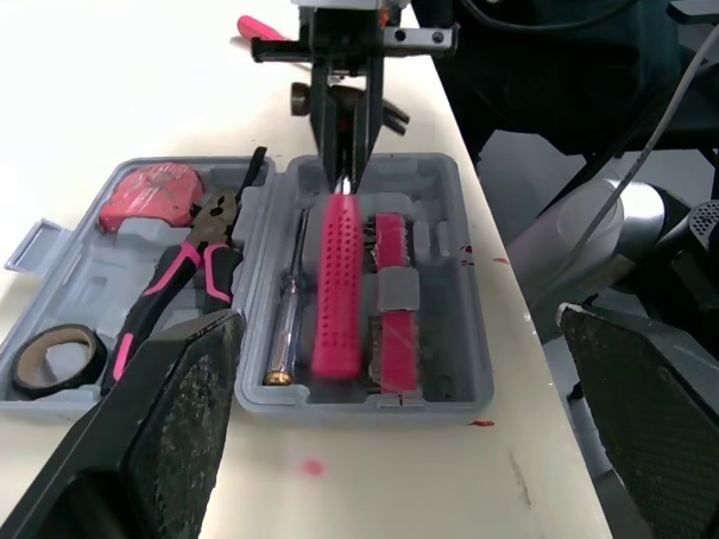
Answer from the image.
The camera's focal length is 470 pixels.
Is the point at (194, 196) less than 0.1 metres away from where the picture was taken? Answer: no
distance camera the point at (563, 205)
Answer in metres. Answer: Maybe 0.42 metres.
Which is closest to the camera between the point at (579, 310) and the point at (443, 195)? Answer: The point at (579, 310) is closer.
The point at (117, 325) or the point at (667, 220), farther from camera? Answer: The point at (667, 220) is further away.
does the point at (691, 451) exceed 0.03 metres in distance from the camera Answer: yes
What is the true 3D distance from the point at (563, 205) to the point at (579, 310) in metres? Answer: 0.36 metres or so.
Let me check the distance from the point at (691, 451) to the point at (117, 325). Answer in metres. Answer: approx 0.25 metres
